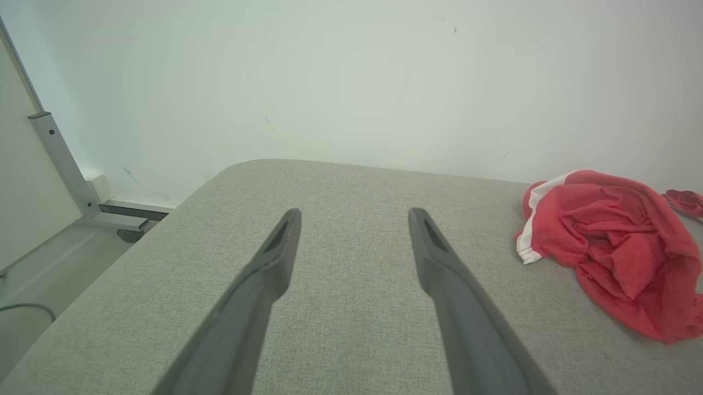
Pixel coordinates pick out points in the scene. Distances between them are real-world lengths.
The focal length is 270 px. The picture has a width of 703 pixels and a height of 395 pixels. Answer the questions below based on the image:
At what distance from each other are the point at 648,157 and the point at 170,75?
3.825 ft

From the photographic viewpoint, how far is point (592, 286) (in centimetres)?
27.0

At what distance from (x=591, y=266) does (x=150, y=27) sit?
3.017 feet

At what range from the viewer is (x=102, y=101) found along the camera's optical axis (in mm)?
696

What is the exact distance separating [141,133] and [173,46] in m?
0.268

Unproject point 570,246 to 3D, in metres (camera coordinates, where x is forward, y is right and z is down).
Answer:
(0.293, 0.243, 0.042)

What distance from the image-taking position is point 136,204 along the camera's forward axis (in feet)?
2.774

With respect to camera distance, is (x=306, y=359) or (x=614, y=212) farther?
(x=614, y=212)

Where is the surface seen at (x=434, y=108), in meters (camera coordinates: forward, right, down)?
(0.607, 0.186, -0.230)

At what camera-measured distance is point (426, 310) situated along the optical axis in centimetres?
25.6

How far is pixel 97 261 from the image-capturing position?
73.9 centimetres

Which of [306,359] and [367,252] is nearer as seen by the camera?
[306,359]

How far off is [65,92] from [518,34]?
3.719ft

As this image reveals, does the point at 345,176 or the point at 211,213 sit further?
the point at 345,176

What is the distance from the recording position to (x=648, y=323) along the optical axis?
229mm

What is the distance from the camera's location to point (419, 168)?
684 millimetres

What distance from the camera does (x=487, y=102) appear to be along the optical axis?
58.8 centimetres
